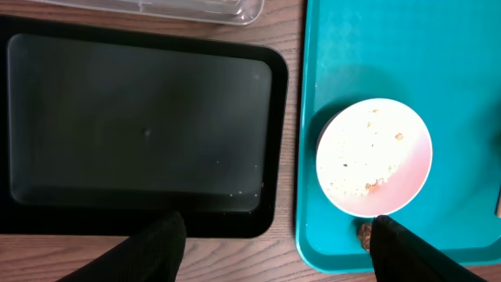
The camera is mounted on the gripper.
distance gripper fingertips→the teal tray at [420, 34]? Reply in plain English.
The fingertips are 0.302 m from the teal tray at [420, 34].
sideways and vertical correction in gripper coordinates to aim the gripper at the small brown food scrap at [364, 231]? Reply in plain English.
In the gripper's frame, pointing the fingers straight at the small brown food scrap at [364, 231] calls for a shift of 0.097 m to the right and 0.177 m down.
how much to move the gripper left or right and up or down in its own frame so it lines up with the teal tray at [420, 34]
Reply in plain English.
In the end effector's frame, pointing the fingers straight at the teal tray at [420, 34] calls for a shift of 0.158 m to the right and 0.026 m up.
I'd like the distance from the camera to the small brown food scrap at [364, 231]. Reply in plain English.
Approximately 0.322 m.
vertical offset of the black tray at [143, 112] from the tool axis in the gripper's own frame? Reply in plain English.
The up/down offset of the black tray at [143, 112] from the tool axis, in the gripper frame, is 0.040 m down.
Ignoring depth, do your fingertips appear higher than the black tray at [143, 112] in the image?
No.
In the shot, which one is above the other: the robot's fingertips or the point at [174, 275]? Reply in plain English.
In the shot, the robot's fingertips are above the point at [174, 275].
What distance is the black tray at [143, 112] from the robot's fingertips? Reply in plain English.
I estimate 0.235 m.
